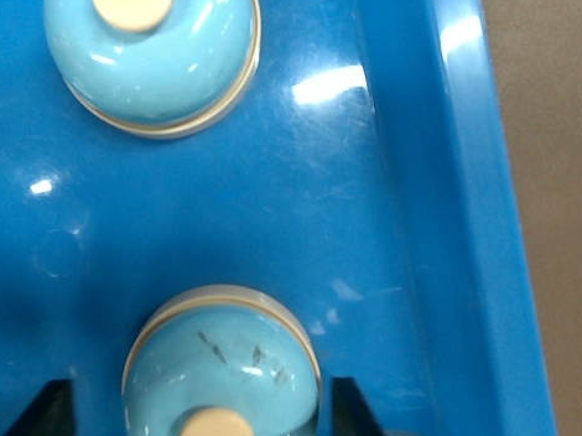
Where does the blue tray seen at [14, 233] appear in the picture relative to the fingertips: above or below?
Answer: The blue tray seen at [14, 233] appears above the fingertips in the picture.
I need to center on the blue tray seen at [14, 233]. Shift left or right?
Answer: Confirmed: left.
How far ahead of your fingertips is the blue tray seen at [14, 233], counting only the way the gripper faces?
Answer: 5 mm or so.
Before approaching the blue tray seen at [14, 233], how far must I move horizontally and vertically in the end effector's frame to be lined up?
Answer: Go 64 mm left and 54 mm up.
